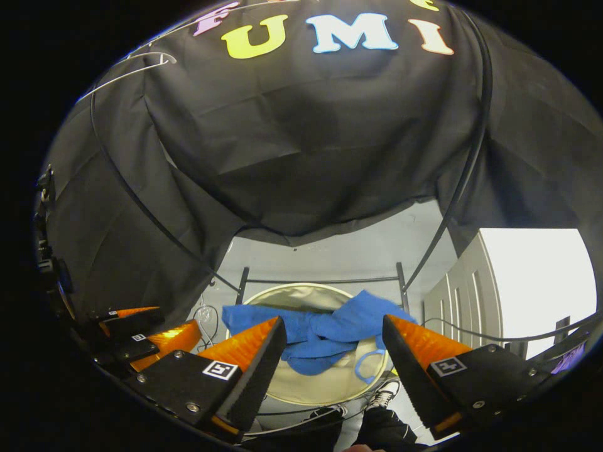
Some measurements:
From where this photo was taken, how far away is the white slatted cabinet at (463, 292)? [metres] 0.389 metres, roughly.
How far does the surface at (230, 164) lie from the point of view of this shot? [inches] Roughly 33.1 inches from the viewpoint.
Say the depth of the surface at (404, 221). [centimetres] It's 116.3 centimetres away.
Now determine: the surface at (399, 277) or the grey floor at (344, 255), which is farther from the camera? It would be the grey floor at (344, 255).
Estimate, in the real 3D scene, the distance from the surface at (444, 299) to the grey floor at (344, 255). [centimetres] About 70.9 centimetres.
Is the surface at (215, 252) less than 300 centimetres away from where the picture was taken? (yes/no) yes
